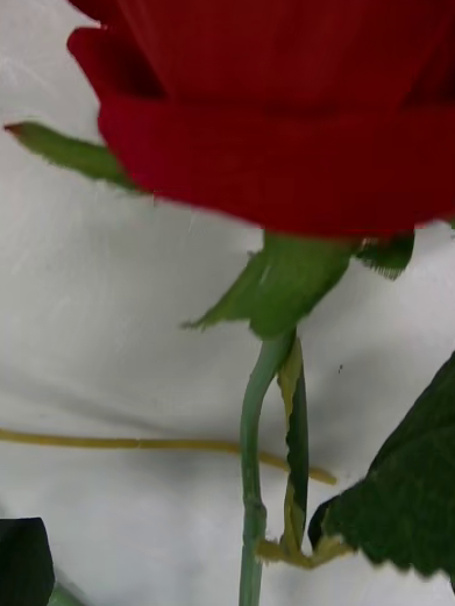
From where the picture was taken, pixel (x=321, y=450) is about 5.0 in away.
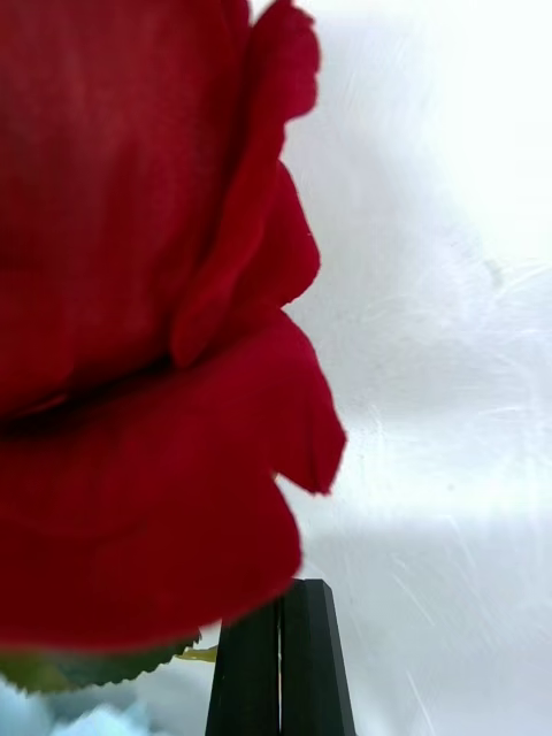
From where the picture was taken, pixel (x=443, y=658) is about 5.3 in away.
